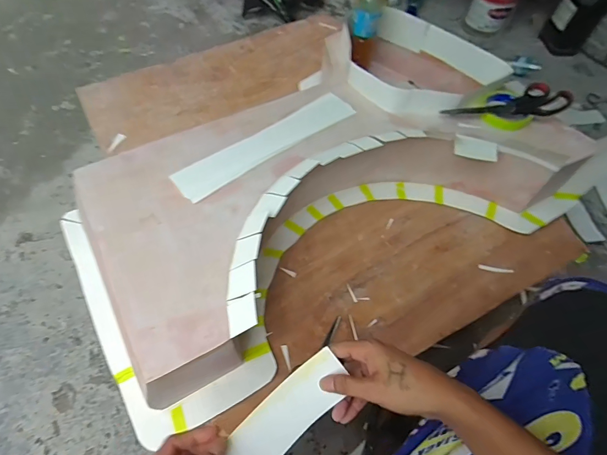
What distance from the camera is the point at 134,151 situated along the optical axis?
0.619 meters

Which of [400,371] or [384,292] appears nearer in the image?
[400,371]

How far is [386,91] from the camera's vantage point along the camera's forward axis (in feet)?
2.330

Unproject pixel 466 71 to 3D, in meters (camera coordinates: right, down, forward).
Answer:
(0.329, -0.314, 0.774)

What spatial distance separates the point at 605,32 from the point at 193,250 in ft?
5.599

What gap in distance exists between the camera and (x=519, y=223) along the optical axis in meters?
0.738

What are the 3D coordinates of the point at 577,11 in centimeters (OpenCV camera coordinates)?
(96.6, -76.1, 140.1)

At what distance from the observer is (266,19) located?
157.5 centimetres

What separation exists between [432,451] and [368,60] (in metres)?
0.846

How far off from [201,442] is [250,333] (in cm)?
23.7

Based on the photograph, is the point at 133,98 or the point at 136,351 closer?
the point at 136,351

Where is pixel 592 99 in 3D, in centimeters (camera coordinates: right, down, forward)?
(103.1, -45.1, 139.1)

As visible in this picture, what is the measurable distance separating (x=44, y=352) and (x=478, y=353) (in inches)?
35.08

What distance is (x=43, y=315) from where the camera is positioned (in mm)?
801

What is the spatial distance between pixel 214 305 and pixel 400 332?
330mm

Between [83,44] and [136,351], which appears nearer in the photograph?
[136,351]

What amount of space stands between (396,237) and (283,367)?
0.339m

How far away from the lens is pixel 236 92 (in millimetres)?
912

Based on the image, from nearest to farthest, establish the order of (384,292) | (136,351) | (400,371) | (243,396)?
(400,371) → (136,351) → (243,396) → (384,292)

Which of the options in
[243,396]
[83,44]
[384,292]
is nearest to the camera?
[243,396]

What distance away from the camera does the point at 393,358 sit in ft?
1.163

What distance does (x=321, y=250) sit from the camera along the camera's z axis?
68.3 cm

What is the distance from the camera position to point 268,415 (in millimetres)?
370
